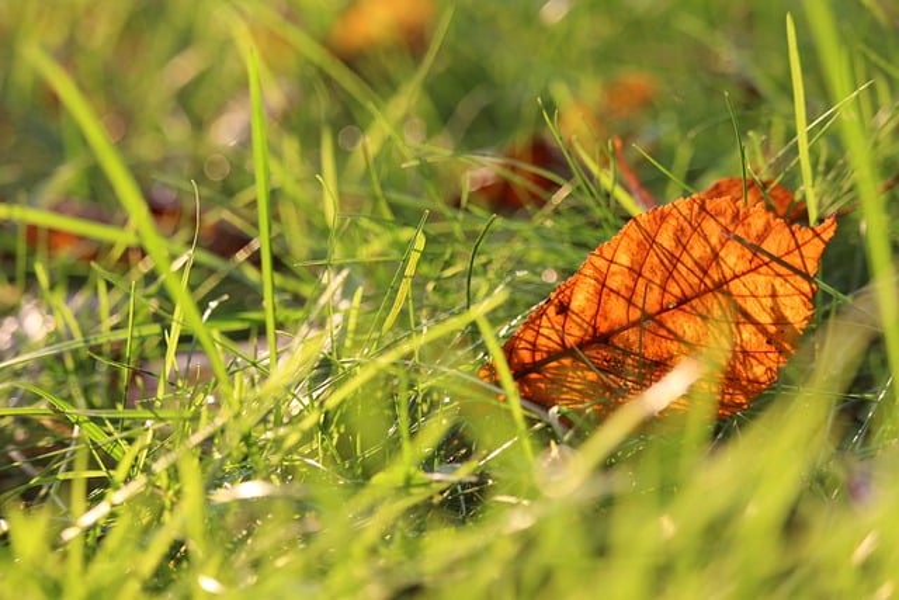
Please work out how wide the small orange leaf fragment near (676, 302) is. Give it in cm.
4.6 cm.
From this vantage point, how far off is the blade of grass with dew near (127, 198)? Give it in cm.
30.9 cm.
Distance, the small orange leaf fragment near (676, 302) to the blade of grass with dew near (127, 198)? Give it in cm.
12.2 cm.
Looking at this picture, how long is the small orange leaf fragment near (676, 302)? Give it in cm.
7.9 cm.
